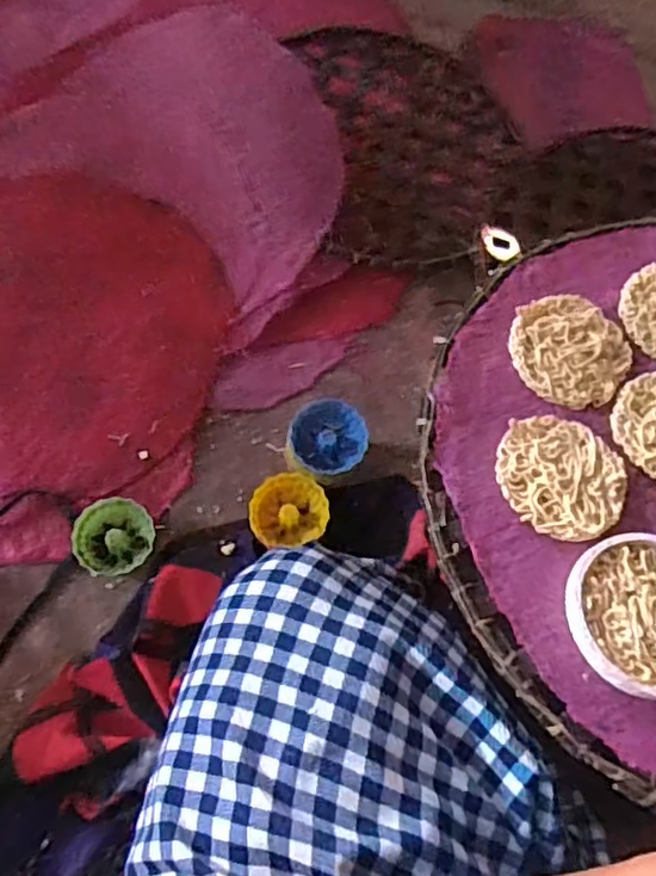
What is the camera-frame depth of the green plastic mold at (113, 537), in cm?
57.2
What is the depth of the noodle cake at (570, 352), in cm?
44.4
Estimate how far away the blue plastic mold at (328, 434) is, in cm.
57.2
